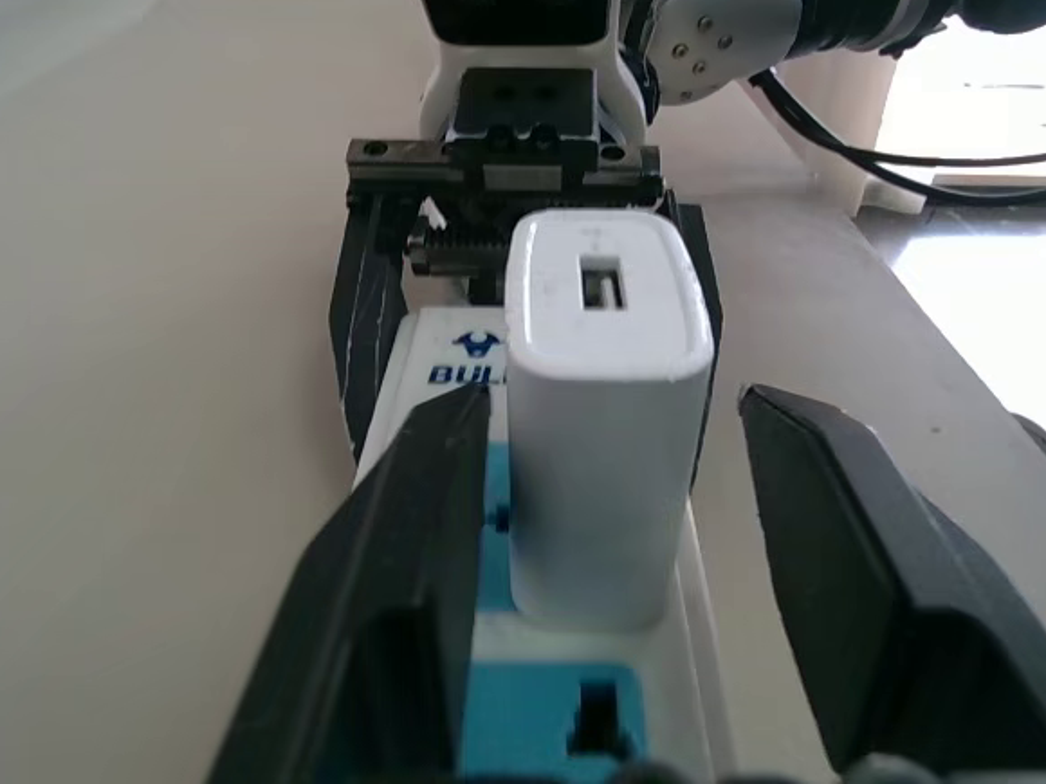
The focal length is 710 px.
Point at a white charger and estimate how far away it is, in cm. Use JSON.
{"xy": [606, 408], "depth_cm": 8.2}
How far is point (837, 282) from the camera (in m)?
0.245
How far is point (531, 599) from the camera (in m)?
0.100
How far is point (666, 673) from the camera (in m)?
0.096
